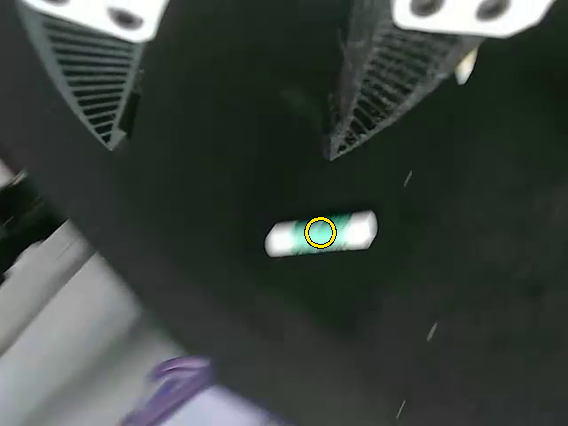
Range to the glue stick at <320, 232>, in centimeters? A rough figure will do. 30
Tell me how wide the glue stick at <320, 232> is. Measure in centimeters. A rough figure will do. 3
